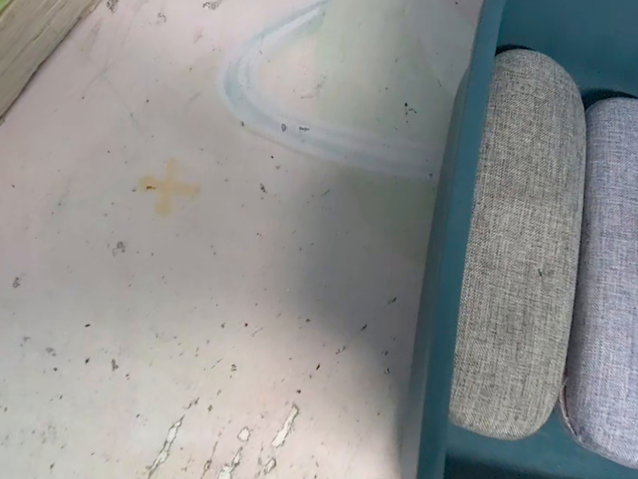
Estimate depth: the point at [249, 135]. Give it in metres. about 0.226 metres
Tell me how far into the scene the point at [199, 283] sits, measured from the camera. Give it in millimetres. about 213 millimetres
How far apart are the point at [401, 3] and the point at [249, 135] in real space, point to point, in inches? about 4.1 inches
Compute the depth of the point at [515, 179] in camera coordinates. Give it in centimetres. about 19.2 centimetres
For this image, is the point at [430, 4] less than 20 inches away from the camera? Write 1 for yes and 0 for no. 1
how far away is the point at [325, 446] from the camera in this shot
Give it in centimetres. about 20.6 centimetres
